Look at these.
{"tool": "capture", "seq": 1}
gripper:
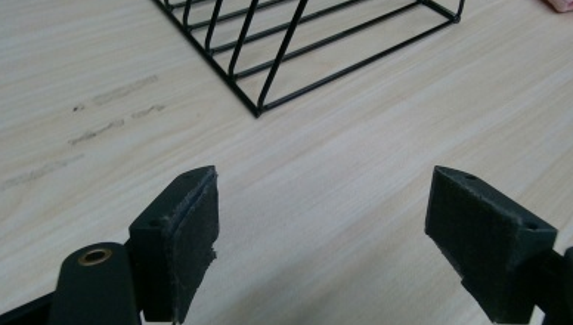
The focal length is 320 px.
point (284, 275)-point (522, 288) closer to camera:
Point (522, 288).
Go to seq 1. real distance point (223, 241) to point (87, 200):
0.070 m.
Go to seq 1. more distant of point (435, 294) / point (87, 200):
Point (87, 200).
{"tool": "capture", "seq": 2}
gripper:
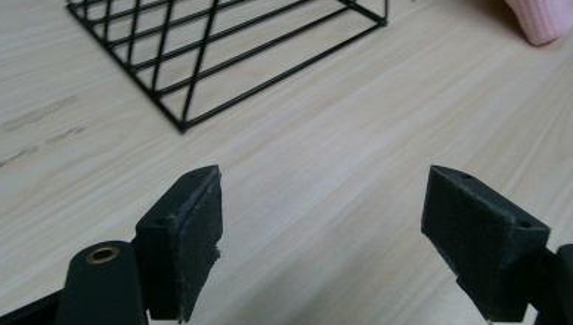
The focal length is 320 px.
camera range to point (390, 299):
0.139 m.
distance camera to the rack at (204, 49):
0.222 m.
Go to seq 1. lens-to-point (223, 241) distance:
0.146 m.
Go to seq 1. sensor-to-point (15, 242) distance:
0.143 m.
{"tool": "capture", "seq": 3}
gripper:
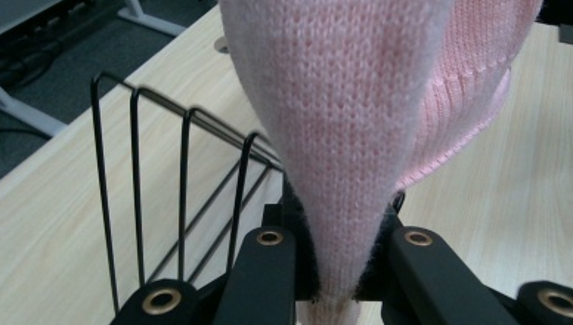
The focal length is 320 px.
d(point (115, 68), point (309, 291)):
1.850 m.
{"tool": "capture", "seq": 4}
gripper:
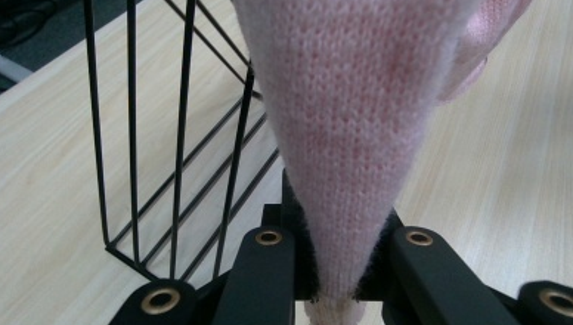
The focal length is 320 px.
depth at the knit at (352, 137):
0.058 m.
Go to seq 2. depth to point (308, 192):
0.169 m.
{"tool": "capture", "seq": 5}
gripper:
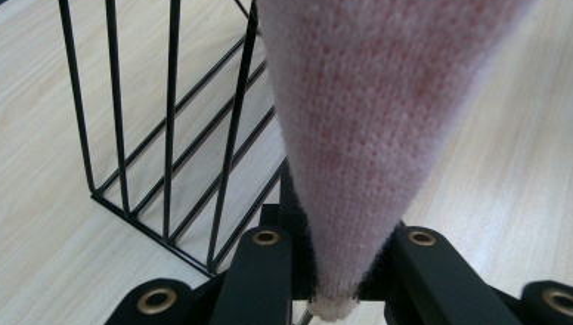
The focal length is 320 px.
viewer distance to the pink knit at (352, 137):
0.056 m.
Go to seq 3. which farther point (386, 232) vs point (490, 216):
Point (490, 216).
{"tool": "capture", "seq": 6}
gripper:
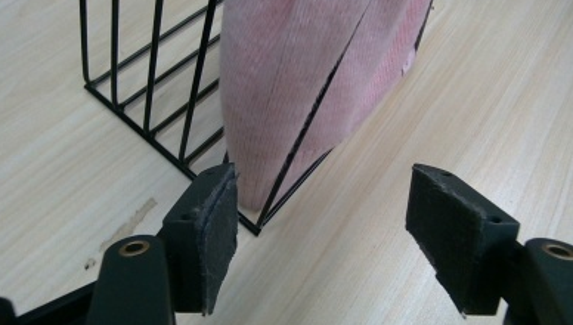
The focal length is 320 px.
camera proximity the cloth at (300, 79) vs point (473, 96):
The cloth at (300, 79).
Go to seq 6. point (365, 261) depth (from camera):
0.188 m.
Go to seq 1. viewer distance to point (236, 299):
0.132 m.
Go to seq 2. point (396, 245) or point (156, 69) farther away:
Point (156, 69).
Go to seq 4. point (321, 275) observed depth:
0.080 m.
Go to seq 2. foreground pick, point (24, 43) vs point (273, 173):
Point (273, 173).
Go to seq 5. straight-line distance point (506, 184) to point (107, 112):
0.308 m.
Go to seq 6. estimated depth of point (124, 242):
0.068 m.
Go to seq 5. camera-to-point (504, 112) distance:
0.252 m.
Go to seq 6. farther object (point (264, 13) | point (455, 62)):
Point (455, 62).
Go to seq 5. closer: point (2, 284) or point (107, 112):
Point (2, 284).
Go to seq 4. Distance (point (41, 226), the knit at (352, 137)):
0.299 m.
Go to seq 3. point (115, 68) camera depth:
1.638 m.
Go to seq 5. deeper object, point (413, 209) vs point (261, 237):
Point (413, 209).
